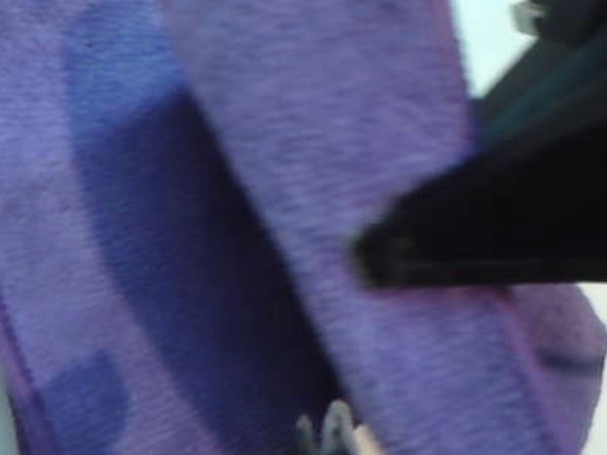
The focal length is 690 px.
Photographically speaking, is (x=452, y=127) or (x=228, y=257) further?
(x=228, y=257)

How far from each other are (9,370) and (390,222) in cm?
9.6

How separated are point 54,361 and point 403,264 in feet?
0.30

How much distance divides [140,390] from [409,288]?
83mm

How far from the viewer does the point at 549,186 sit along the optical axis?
11.0 cm

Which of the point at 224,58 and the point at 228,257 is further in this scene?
the point at 228,257

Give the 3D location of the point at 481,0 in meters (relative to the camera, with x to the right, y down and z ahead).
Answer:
(0.081, -0.104, 0.303)

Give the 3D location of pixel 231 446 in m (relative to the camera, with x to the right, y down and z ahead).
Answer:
(-0.018, 0.056, 0.184)

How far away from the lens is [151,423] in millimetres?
173

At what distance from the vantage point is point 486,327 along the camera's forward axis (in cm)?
12.0

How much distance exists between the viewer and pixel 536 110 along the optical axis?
4.55 inches

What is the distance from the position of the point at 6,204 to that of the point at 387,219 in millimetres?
102

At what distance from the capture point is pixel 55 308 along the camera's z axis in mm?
168

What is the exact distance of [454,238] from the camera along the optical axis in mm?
114

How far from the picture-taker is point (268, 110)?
121mm

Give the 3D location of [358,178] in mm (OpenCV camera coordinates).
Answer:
(9, -8, 117)

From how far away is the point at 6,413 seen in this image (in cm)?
17.8

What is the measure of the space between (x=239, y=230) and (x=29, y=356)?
0.205ft

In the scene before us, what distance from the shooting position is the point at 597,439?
295mm

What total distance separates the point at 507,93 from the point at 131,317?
0.347 ft
